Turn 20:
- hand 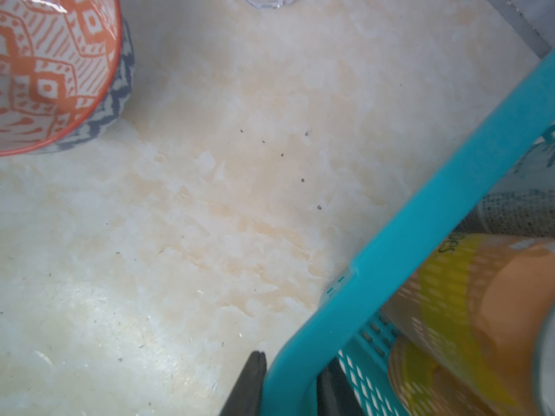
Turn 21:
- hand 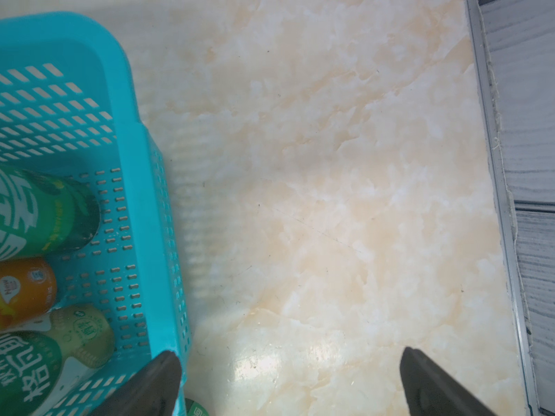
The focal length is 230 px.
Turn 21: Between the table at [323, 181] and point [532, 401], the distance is 341 mm.
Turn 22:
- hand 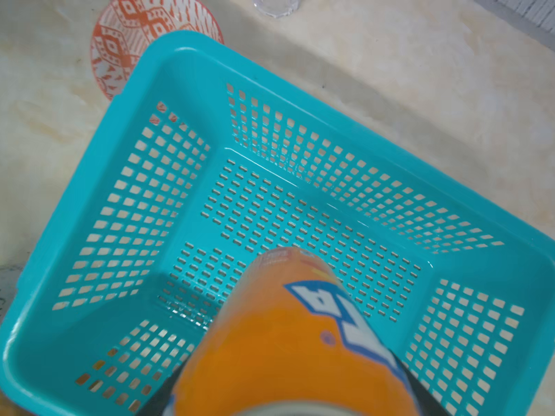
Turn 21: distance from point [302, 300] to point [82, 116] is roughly 234 mm
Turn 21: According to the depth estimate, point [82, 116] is 192 mm from the camera.
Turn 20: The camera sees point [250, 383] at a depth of 69 mm.
